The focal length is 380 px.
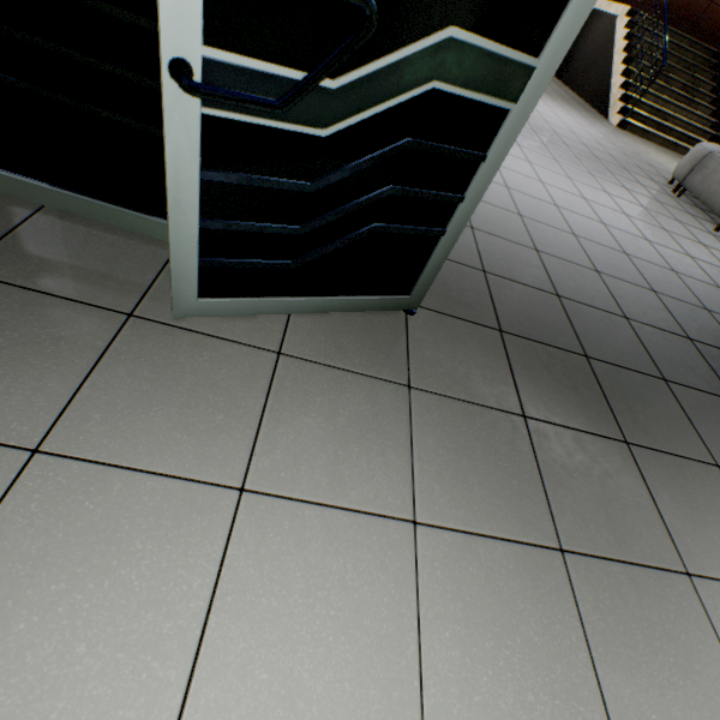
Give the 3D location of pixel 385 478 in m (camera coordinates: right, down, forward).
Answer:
(0.08, 0.36, 1.19)

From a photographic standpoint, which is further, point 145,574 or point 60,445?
point 60,445

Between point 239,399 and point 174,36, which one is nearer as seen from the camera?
point 174,36

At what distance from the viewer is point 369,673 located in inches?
34.2

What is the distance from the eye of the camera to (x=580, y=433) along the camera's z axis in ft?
5.25

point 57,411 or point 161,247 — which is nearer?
point 57,411

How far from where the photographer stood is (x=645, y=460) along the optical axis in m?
1.62

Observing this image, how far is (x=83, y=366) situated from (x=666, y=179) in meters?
7.96

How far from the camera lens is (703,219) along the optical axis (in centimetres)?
500

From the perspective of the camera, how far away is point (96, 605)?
0.79 m

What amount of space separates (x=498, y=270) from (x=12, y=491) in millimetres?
2308

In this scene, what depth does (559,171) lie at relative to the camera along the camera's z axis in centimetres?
427

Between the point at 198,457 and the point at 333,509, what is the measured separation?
0.39 m

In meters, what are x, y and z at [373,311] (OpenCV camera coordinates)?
(0.06, -0.21, 1.68)

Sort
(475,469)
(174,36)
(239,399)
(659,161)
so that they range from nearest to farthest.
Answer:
(174,36)
(239,399)
(475,469)
(659,161)

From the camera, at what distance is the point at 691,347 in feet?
8.05

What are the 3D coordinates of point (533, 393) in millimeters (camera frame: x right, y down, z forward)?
(749, 142, 1671)

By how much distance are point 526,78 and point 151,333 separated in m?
1.36

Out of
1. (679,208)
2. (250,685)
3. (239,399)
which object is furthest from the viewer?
(679,208)

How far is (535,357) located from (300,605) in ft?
4.86

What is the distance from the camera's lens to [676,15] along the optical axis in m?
10.4

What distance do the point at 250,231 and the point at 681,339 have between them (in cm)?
275

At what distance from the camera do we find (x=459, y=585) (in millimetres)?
1054
